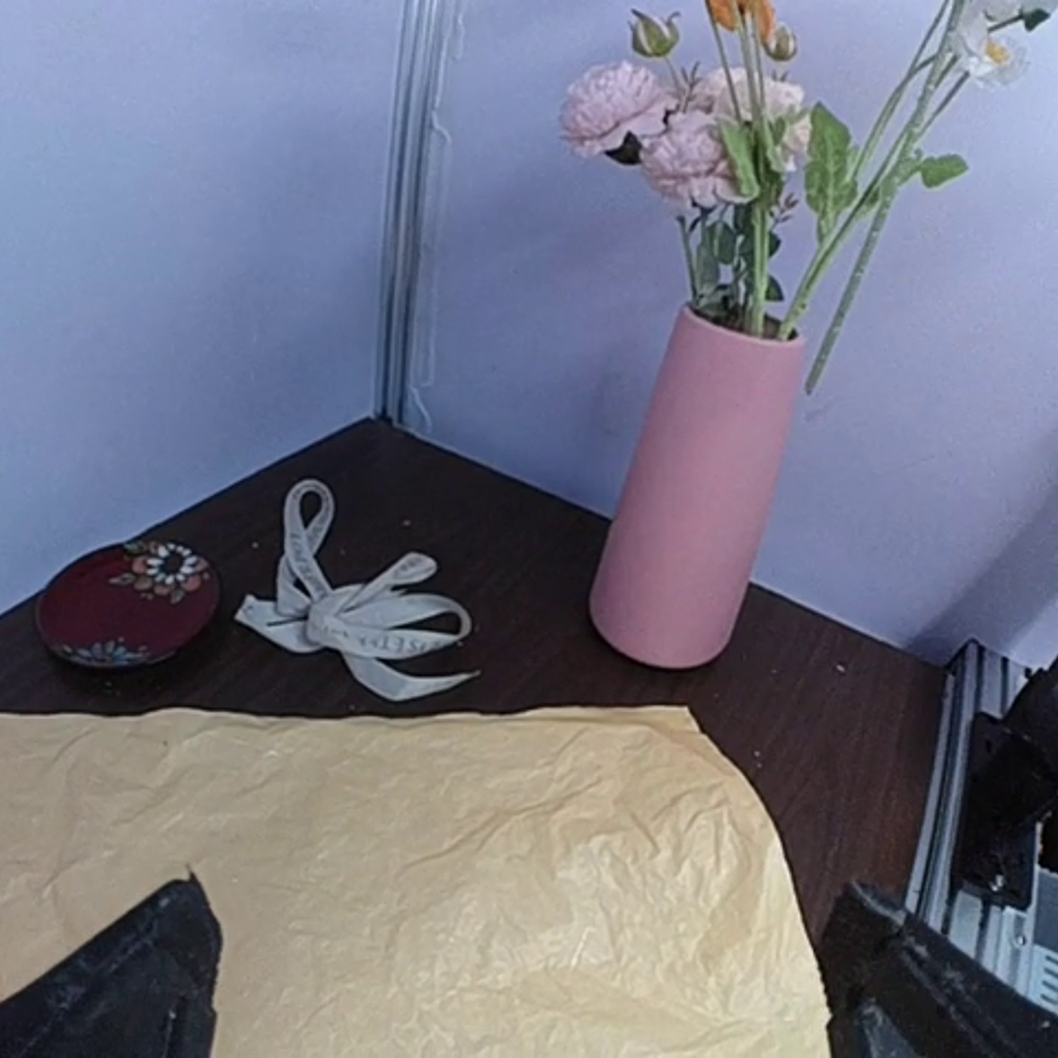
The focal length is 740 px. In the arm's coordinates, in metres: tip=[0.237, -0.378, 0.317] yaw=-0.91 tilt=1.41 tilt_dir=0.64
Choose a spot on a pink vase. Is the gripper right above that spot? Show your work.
Pink vase: at (697, 497)
Going straight down, the gripper lands: below the image
Error right in the image ≈ 0.136 m
Error up in the image ≈ 0.385 m
Image right, in the arm's axes = (cos(yaw), sin(yaw)) = (cos(-0.91), sin(-0.91)) = (0.614, -0.790)
Image up, in the arm's axes = (-sin(yaw), cos(yaw)) = (0.790, 0.614)
Move = error right · image right + error up · image up = 0.136 · (0.614, -0.790) + 0.385 · (0.790, 0.614) = (0.388, 0.129) m
New position = tip + move = (0.237, -0.378) + (0.388, 0.129) = (0.625, -0.249) m
Distance to move = √(0.388² + 0.129²) = 0.409 m
Lined up (within 0.02 m)? 0.409 ≥ 0.02, so no
